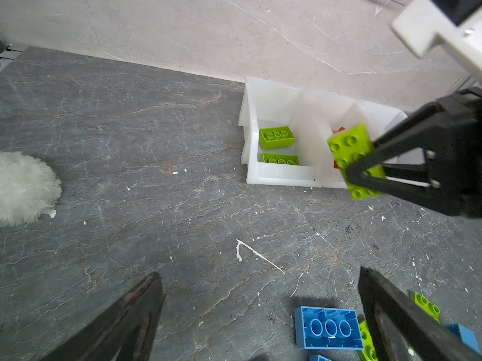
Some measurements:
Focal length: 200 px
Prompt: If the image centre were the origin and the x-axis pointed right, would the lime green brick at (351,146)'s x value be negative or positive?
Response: positive

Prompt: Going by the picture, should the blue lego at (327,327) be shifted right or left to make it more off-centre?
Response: right

